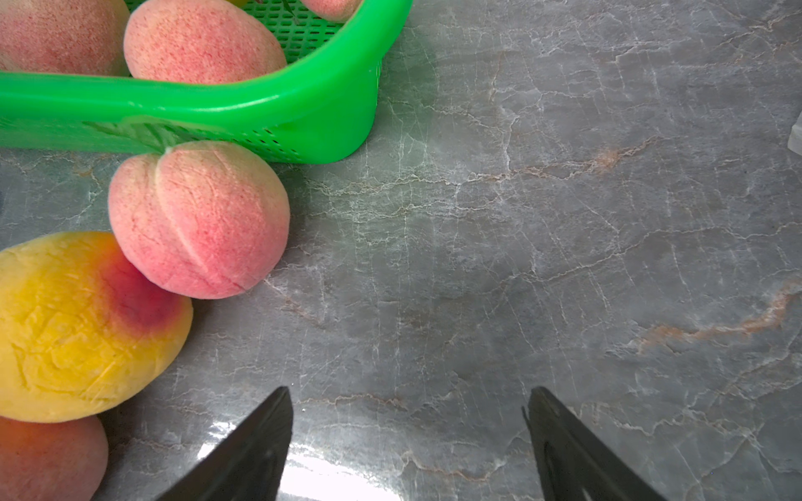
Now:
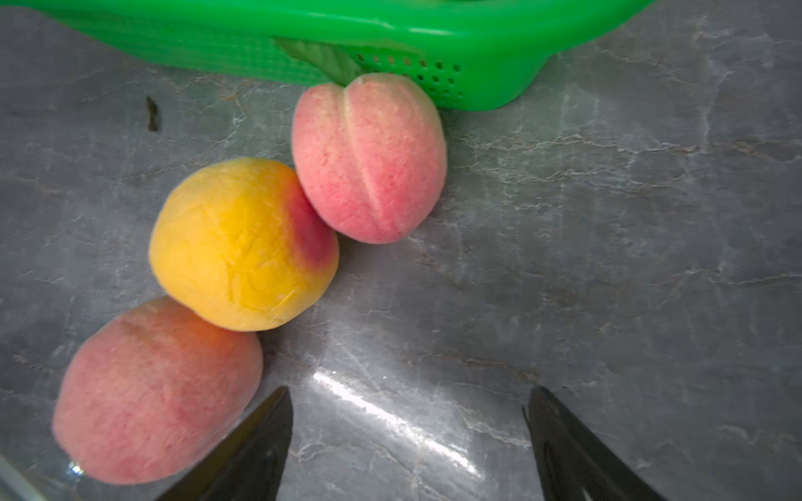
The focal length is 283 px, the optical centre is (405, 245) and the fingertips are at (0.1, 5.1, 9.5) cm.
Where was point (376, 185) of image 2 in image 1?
[192, 242]
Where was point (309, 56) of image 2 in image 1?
[123, 133]
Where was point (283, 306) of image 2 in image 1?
[104, 382]
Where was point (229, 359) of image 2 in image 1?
[42, 458]
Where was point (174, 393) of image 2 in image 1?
out of view
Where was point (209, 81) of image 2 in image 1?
[61, 159]
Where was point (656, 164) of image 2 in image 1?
[476, 192]
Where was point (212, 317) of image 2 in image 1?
[7, 411]
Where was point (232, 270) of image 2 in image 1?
[21, 353]
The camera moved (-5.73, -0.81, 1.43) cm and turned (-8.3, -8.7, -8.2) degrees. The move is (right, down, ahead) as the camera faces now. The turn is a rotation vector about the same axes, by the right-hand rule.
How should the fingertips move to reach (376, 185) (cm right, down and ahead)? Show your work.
Match in image 1: (192, 242)
Lens distortion: small
Corrected for the turn = (192, 242) rotated by (8.3, 8.7, 8.2) degrees = (255, 178)
Disparity in x = 255 - 376 = -121 px
Pixels from centre = 255 - 405 = -150 px
Depth = (focal length · move right - pixels from centre · move ahead) / disparity = (283 · (-5.73) - (-150) · 1.43) / (-121) = (-1621.59 - (-214.5)) / (-121) = -1407.09 / (-121) = 11.6 cm
Right of the camera ≈ -1.2 cm
Down from the camera ≈ -2.3 cm
Offset = (right, down, depth) - fingertips = (-1.2, -2.3, 11.6) - (0.1, 5.1, 9.5) = (-1.3, -7.4, 2.1) cm
Is that point where the fingertips would close? no
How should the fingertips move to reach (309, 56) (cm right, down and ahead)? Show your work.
Match in image 1: (123, 133)
Lens distortion: small
Corrected for the turn = (123, 133) rotated by (8.3, 8.7, 8.2) degrees = (201, 65)
Disparity in x = 201 - 309 = -108 px
Pixels from centre = 201 - 405 = -204 px
Depth = (focal length · move right - pixels from centre · move ahead) / disparity = (283 · (-5.73) - (-204) · 1.43) / (-108) = (-1621.59 - (-291.72)) / (-108) = -1329.87 / (-108) = 12.3 cm
Right of the camera ≈ -4.2 cm
Down from the camera ≈ -7.6 cm
Offset = (right, down, depth) - fingertips = (-4.2, -7.6, 12.3) - (0.1, 5.1, 9.5) = (-4.3, -12.7, 2.8) cm
Is that point where the fingertips would close? no
